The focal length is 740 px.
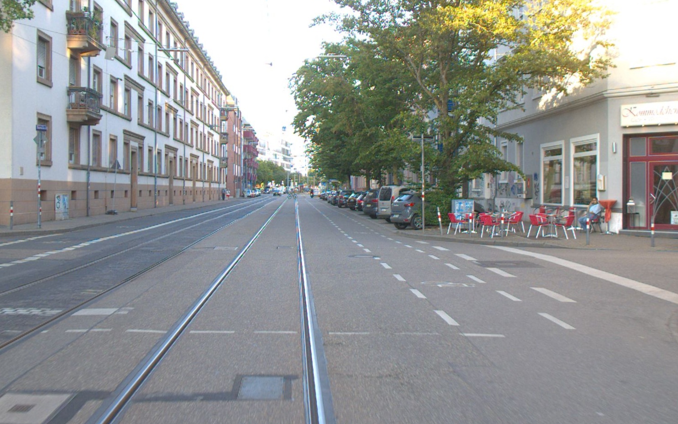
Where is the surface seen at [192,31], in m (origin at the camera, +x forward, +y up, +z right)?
(73.04, 17.24, -14.70)

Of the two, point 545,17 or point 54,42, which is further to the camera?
point 54,42

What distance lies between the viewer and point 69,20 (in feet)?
109

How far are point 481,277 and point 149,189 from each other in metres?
42.3

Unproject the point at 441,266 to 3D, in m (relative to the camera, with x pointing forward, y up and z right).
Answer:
(14.81, -1.03, 2.02)

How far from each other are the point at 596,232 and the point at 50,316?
20307 millimetres

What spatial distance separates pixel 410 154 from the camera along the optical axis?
2786 cm

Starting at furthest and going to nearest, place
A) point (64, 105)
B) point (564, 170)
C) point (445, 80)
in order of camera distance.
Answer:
point (64, 105)
point (564, 170)
point (445, 80)

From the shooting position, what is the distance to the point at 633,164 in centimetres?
2533

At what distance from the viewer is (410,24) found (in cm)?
2849

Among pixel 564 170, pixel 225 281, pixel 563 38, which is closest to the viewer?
pixel 225 281

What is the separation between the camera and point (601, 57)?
26.1m

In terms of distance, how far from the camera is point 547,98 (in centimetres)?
3166

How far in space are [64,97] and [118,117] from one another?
10107mm

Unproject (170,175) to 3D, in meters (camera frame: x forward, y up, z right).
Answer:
(60.49, 2.87, -13.94)

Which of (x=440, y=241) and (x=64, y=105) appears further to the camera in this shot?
(x=64, y=105)

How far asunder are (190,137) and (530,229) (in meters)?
50.8

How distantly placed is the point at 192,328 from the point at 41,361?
200cm

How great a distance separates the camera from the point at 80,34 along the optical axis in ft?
109

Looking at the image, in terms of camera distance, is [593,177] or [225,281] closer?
[225,281]

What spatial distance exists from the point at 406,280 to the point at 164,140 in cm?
4842

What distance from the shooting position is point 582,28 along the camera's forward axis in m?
28.0

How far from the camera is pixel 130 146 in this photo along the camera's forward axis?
151ft
